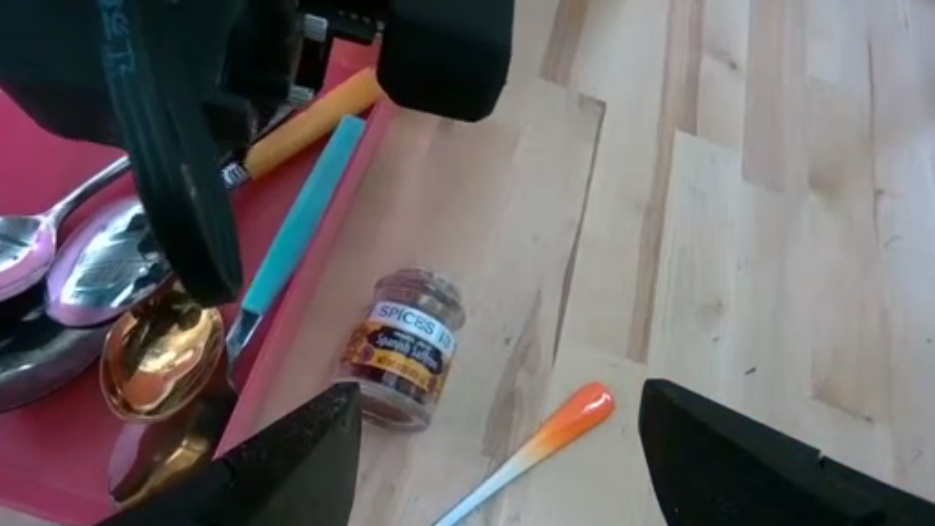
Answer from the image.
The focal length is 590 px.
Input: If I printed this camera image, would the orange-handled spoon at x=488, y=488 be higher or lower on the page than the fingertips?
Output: Lower
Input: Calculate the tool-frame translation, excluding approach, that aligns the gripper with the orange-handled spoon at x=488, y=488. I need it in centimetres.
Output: Right 0.5 cm, then down 9.6 cm
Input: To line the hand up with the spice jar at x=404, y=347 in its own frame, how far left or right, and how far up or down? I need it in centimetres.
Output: Left 2.7 cm, then down 3.4 cm
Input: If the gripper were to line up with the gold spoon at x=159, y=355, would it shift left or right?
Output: Left
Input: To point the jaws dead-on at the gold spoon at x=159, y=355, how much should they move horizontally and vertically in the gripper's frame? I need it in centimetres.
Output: Left 11.3 cm, then down 3.4 cm
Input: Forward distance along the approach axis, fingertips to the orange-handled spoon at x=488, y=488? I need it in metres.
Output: 0.101 m
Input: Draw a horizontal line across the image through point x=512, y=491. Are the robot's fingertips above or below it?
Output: Above
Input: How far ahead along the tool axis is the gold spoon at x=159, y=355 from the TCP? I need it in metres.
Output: 0.093 m
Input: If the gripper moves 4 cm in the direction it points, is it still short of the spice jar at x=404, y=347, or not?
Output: Yes
